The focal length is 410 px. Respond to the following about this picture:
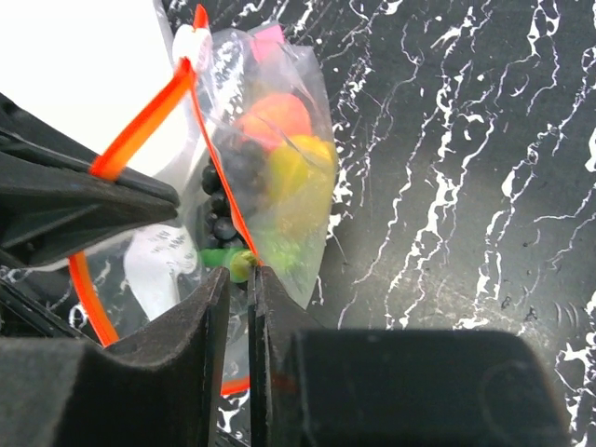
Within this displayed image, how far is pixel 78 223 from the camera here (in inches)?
7.20

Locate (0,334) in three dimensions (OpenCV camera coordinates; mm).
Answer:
(-376, 141, 471)

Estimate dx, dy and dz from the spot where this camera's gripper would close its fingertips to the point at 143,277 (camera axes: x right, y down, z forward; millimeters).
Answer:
(-75, 16, 97)

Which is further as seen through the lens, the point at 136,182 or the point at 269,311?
the point at 136,182

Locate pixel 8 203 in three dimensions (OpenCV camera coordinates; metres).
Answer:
(-0.124, -0.009, 0.161)

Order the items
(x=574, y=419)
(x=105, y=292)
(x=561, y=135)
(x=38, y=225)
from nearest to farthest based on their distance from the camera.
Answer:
(x=38, y=225), (x=574, y=419), (x=561, y=135), (x=105, y=292)

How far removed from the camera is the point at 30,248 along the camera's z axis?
0.184 meters

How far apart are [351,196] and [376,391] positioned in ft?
1.338

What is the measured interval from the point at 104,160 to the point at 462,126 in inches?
14.65

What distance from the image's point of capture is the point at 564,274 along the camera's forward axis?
375 mm

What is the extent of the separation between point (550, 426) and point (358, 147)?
430 millimetres

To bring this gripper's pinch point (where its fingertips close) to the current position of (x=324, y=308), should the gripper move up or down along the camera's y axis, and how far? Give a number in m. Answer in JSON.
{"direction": "down", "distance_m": 0.067}

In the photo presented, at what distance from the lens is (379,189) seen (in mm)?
431

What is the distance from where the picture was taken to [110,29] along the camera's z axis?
18.28 inches

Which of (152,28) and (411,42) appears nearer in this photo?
(152,28)

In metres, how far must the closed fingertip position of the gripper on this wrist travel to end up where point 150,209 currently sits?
0.066

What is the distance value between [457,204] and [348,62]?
0.680ft

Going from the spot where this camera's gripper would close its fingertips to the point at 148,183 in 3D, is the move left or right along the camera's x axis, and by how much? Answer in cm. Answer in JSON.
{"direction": "left", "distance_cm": 4.9}

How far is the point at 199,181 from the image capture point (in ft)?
1.112

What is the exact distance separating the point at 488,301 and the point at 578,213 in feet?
0.371

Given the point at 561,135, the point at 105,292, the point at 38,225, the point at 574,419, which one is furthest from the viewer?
the point at 105,292

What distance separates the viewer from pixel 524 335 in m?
0.368

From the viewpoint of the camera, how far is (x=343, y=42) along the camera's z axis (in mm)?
489

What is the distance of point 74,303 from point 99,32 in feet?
1.100

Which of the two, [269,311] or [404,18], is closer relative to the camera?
[269,311]

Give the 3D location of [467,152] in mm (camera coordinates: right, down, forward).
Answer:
(169, -72, 423)

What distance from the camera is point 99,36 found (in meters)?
0.481
